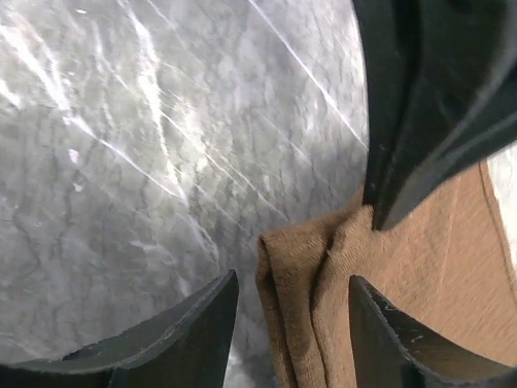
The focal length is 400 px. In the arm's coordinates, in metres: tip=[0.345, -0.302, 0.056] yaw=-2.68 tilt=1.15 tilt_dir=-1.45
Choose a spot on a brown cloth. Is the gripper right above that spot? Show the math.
Brown cloth: pixel (440, 266)
Spot straight below the gripper: (291, 285)
Error right in the image: about 0.149 m
Error up in the image: about 0.017 m
Image right, in the arm's axes = (cos(yaw), sin(yaw)) = (cos(-2.68), sin(-2.68)) = (-0.895, -0.445)
Image up, in the arm's axes = (-sin(yaw), cos(yaw)) = (0.445, -0.895)
Move = error right * image right + error up * image up = 0.149 * (-0.895, -0.445) + 0.017 * (0.445, -0.895) = (-0.126, -0.082) m
New position = tip + move = (0.345, -0.302) + (-0.126, -0.082) = (0.219, -0.384) m
Distance to move = sqrt((-0.126)^2 + (-0.082)^2) = 0.150 m
Lined up (within 0.02 m)? 0.150 >= 0.02, so no
